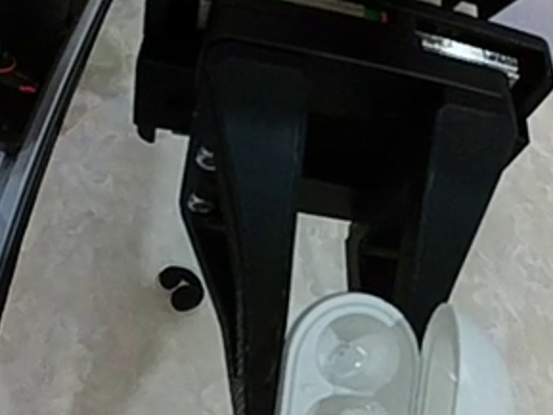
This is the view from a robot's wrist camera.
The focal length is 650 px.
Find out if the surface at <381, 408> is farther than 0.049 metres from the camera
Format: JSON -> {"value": true}
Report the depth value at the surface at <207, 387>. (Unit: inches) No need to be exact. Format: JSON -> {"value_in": 14}
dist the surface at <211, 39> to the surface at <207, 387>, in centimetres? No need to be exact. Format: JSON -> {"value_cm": 25}
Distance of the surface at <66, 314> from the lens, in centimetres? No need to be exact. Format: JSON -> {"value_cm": 34}
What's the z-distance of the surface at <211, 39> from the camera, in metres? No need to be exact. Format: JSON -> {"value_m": 0.13}
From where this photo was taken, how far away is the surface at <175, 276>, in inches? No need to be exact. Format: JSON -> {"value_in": 14}
